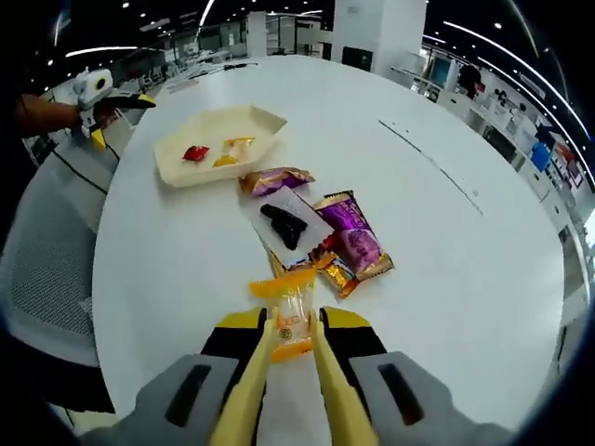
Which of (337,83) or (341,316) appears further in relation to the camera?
(337,83)

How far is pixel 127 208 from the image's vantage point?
21.4 centimetres

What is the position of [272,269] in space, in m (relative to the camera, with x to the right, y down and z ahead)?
(-0.019, 0.040, 0.171)

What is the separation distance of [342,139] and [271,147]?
0.120 m

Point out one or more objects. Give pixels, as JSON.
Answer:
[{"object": "orange-ended snack packet", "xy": [290, 319]}]

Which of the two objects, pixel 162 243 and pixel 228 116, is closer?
pixel 162 243

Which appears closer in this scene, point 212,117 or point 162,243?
point 162,243

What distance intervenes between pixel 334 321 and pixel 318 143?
0.273 meters

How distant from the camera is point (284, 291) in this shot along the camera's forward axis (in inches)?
5.31

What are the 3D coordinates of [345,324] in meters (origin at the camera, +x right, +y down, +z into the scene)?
(0.024, 0.048, 0.082)

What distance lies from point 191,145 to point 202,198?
0.144 m

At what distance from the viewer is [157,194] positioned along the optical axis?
0.229 m

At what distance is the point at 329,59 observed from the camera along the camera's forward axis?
8.048 feet

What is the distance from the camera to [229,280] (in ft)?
0.537

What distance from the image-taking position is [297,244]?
0.561 ft

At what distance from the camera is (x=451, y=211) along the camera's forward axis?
0.710ft

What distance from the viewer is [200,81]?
27.26 inches

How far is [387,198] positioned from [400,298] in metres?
0.126
